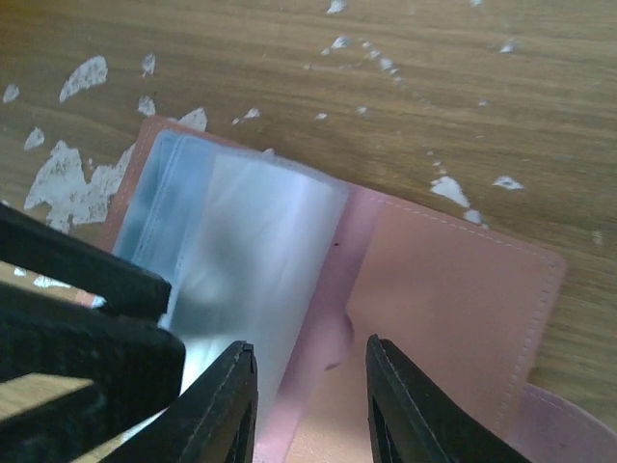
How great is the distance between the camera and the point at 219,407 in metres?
0.07

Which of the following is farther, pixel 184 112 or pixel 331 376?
pixel 184 112

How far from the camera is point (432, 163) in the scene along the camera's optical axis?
0.13m

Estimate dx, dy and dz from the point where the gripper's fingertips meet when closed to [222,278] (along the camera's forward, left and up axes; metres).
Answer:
(0.021, 0.028, 0.019)

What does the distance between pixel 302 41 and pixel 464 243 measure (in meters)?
0.10

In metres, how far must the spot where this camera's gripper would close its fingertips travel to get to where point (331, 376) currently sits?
0.04

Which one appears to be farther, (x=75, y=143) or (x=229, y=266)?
(x=75, y=143)

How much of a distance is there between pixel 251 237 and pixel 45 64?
0.14 meters

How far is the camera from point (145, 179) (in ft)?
0.46

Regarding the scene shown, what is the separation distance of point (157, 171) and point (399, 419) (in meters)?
0.12

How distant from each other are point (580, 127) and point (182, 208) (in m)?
0.14

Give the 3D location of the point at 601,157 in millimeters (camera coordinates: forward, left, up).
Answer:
(122, -96, 25)

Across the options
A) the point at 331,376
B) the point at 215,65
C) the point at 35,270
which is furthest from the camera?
the point at 215,65

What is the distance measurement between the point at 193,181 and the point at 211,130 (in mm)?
29

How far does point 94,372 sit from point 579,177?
146 millimetres

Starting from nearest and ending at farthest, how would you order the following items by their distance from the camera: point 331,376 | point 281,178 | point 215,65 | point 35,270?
point 35,270, point 281,178, point 331,376, point 215,65

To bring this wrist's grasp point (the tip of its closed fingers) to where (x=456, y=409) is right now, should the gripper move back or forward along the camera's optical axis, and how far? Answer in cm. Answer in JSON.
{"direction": "back", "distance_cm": 3.5}

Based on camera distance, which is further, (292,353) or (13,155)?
(13,155)

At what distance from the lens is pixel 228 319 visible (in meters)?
0.12

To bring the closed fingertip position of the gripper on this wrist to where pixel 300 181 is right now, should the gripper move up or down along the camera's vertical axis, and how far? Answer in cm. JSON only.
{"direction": "up", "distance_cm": 4.8}

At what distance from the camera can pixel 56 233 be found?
0.09 metres

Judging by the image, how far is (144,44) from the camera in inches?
6.35

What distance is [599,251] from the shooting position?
0.12 m

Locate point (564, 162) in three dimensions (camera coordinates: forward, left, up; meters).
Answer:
(0.125, -0.085, 0.024)

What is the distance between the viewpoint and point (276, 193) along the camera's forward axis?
0.366 ft

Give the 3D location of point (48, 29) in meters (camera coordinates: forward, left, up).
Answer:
(0.172, 0.121, 0.094)

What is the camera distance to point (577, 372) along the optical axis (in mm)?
118
